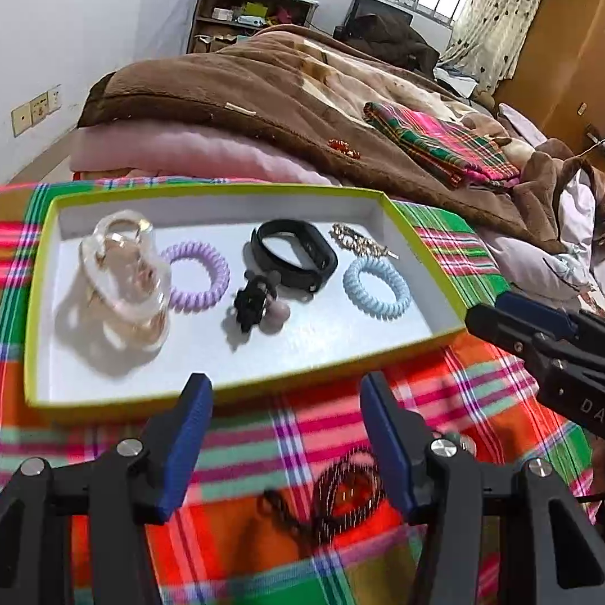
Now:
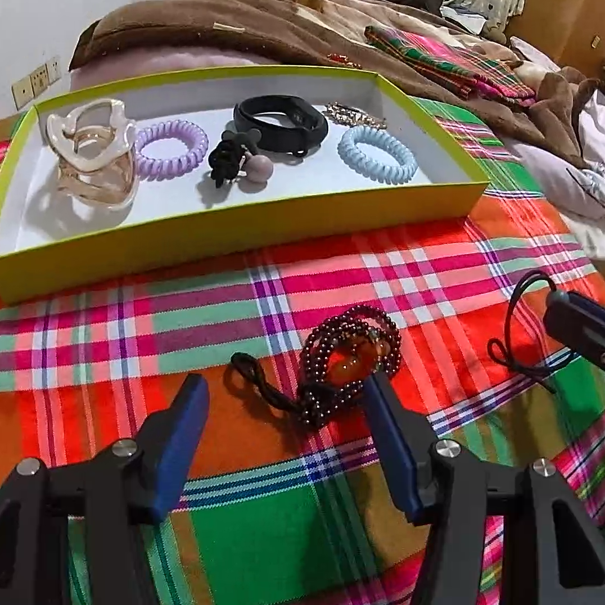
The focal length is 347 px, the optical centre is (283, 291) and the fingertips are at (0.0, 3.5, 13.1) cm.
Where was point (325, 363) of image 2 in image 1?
[332, 495]
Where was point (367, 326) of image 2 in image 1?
[363, 466]
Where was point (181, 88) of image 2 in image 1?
[201, 201]
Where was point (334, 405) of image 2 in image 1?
[339, 529]
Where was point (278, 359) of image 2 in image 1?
[295, 490]
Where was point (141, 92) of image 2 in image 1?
[163, 200]
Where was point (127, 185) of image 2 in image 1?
[159, 324]
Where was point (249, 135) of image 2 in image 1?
[269, 278]
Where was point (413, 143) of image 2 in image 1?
[409, 272]
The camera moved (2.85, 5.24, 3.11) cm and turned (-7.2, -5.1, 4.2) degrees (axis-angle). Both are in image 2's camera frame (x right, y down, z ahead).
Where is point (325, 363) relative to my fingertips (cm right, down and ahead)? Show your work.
Same point in image 1: (332, 495)
Lens distortion: too large to triangulate
Depth by eye ≈ 13.1 cm
Right of the camera = (x − centre x) × depth / focal length = (325 − 283) × 13.1 / 347 = 1.6 cm
Down from the camera = (y − centre y) × depth / focal length = (363 − 291) × 13.1 / 347 = 2.7 cm
From the fingertips = (right, down, depth) − fingertips = (1.6, 2.7, 13.1) − (0.0, 3.5, 13.1) = (1.6, -0.8, 0.0) cm
Between the fingers? yes
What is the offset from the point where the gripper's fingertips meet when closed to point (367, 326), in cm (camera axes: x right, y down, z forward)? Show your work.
Same point in image 1: (363, 466)
Lens distortion: too large to triangulate
Depth by eye ≈ 14.3 cm
Right of the camera = (x − centre x) × depth / focal length = (367 − 283) × 14.3 / 347 = 3.5 cm
Down from the camera = (y − centre y) × depth / focal length = (326 − 291) × 14.3 / 347 = 1.4 cm
From the fingertips = (right, down, depth) − fingertips = (3.5, 1.4, 14.3) − (0.0, 3.5, 13.1) = (3.5, -2.1, 1.2) cm
Between the fingers? no
